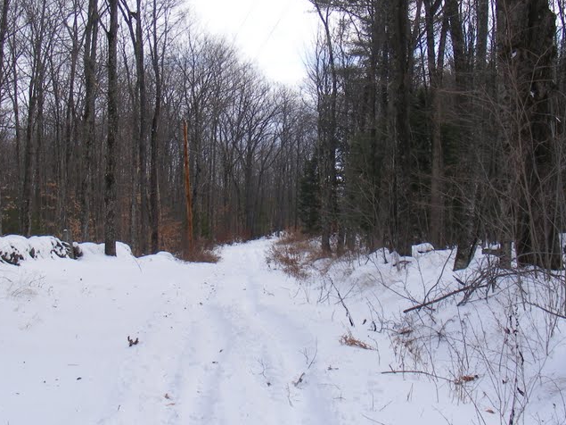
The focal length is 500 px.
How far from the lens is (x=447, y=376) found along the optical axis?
4.87 meters

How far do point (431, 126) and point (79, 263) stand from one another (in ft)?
38.2

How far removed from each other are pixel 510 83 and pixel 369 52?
13.8 meters

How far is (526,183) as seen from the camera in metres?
5.83

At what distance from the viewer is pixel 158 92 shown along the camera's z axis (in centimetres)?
2021

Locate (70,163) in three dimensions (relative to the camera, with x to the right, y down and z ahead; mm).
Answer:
(-12277, -2812, 28036)

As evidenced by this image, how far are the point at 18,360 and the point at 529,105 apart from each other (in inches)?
276

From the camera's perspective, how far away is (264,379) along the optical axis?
491cm

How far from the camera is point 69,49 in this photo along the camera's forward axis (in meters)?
21.6

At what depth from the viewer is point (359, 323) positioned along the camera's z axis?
23.7ft

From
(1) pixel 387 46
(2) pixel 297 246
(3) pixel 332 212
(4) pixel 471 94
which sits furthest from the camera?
(2) pixel 297 246

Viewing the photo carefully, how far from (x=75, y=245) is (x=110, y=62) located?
19.1 ft

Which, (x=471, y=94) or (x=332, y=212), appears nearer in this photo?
(x=471, y=94)

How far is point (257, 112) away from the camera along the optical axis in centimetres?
4401

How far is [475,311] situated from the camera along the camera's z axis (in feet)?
20.2

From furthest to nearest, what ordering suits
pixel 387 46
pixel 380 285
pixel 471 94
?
pixel 387 46 → pixel 380 285 → pixel 471 94

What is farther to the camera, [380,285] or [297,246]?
[297,246]

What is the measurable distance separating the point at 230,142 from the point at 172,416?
133ft

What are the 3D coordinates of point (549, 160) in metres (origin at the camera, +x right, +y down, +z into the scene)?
(3.56, -0.71, 6.99)

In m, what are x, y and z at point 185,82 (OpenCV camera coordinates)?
(-6.35, -8.45, 31.96)

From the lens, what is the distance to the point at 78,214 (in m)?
29.8

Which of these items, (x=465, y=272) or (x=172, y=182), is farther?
(x=172, y=182)

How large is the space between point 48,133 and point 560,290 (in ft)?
116
